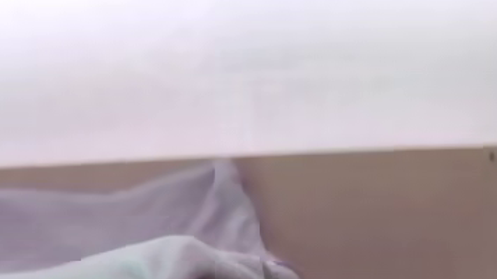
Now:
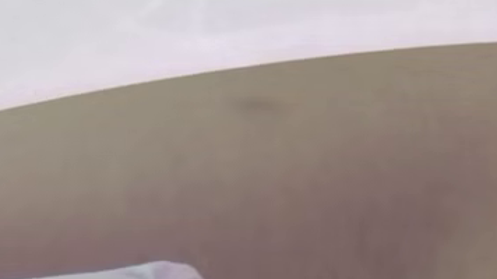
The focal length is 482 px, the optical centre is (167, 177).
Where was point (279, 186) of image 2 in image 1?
[257, 234]
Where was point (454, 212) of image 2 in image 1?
[361, 258]
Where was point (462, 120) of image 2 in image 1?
[377, 202]
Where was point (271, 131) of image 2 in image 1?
[255, 200]
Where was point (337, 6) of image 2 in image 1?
[307, 118]
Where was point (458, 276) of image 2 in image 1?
out of view
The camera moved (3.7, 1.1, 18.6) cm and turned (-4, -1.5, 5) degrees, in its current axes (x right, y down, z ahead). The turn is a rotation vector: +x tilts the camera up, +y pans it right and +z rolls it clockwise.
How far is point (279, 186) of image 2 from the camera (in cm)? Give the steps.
Match in image 1: (257, 234)
Lens distortion: small
Without the rotation = (257, 234) rotated by (4, 1.5, -5) degrees = (273, 192)
Disparity in x = 273 - 279 = -6 px, too small to triangulate
Depth ~ 27.7 cm
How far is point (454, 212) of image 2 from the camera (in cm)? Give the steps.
Match in image 1: (361, 258)
Lens distortion: too large to triangulate
Depth ~ 23.5 cm
